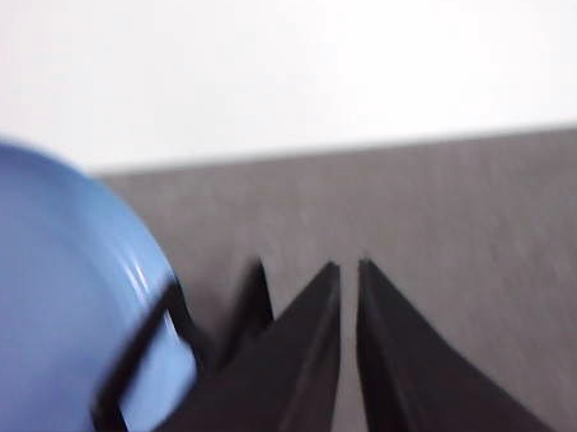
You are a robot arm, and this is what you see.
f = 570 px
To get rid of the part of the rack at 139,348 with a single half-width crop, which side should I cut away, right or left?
Left
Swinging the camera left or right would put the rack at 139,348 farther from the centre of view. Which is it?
Right
